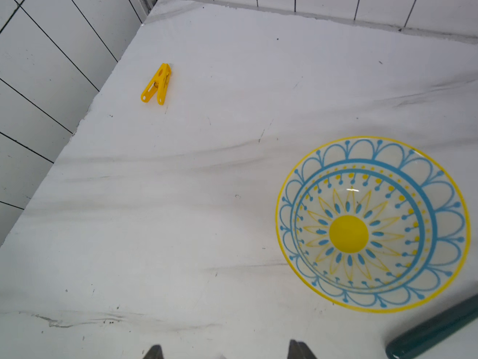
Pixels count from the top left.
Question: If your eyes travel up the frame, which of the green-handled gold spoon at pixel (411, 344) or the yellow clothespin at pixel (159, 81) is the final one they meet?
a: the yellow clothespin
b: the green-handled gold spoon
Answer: a

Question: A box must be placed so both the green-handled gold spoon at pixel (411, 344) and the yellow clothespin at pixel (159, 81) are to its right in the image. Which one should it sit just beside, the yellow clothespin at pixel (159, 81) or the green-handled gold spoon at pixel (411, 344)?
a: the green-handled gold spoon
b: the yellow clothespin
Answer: b

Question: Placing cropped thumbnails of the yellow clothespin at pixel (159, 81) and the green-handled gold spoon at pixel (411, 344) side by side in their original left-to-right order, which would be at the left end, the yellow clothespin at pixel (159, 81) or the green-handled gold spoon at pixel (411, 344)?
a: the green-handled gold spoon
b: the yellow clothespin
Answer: b

